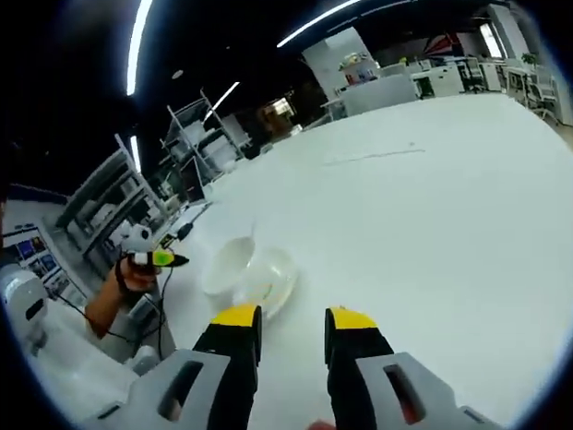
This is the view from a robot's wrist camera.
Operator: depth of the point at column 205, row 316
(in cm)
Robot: 29.4 centimeters
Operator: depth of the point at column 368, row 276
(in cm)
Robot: 20.5 centimeters
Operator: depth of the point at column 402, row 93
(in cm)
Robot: 79.8 centimeters
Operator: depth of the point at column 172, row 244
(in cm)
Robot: 81.4 centimeters
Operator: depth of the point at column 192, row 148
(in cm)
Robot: 245.6 centimeters
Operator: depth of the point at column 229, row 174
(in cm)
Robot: 146.6 centimeters
